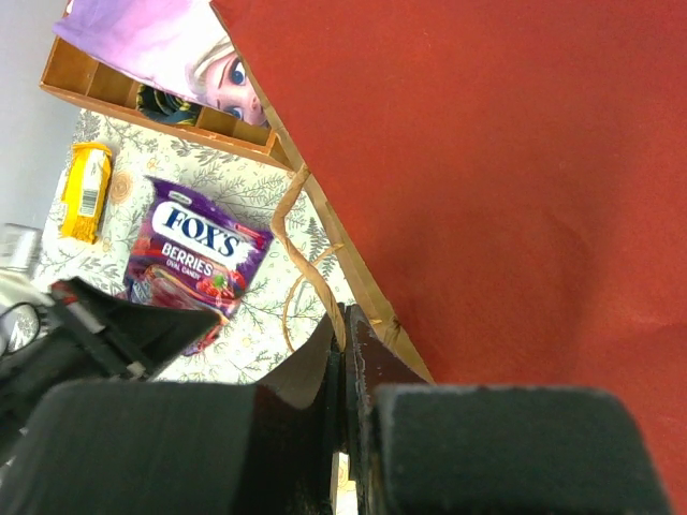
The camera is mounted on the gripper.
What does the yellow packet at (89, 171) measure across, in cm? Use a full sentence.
The true width of the yellow packet at (89, 171) is 4.8 cm.
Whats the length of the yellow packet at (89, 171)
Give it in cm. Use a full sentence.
The longest side of the yellow packet at (89, 171) is approximately 11.1 cm.
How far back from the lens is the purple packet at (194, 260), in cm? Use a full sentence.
Relative to the camera, the purple packet at (194, 260) sits at a depth of 38.9 cm.
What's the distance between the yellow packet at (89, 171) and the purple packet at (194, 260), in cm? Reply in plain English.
Straight-line distance, the yellow packet at (89, 171) to the purple packet at (194, 260): 20.2 cm.
